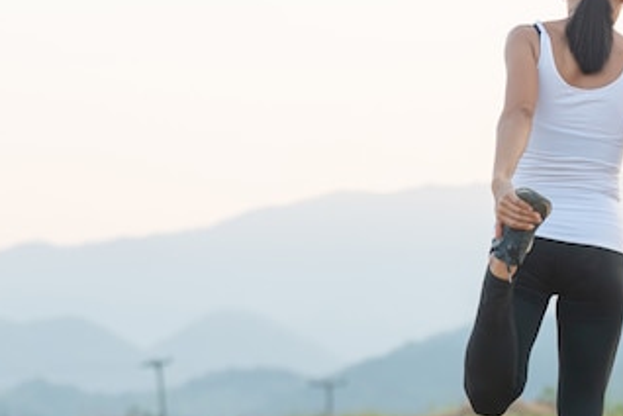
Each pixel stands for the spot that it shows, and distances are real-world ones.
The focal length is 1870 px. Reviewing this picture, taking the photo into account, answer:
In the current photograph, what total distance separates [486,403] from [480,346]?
0.25 metres

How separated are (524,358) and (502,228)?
1.84 ft

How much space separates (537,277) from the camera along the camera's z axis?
20.9 feet

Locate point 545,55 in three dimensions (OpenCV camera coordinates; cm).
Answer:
(79, -51, 637)

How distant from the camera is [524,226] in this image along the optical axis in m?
5.99

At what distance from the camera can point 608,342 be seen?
6.49m

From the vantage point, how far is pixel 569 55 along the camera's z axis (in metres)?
6.37

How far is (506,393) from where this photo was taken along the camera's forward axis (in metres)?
6.31

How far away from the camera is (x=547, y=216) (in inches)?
242

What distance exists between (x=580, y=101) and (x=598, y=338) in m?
0.82

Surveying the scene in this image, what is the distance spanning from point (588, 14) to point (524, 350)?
3.78ft

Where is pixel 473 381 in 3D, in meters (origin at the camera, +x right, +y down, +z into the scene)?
(0.54, 0.58, 6.30)

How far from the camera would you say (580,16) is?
6384 mm

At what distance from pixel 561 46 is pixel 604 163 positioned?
42cm

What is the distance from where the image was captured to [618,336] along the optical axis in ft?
21.4

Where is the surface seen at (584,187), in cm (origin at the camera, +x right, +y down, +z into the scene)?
(92, -7, 637)

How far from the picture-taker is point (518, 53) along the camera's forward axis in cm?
635

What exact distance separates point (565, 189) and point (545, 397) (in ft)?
65.7
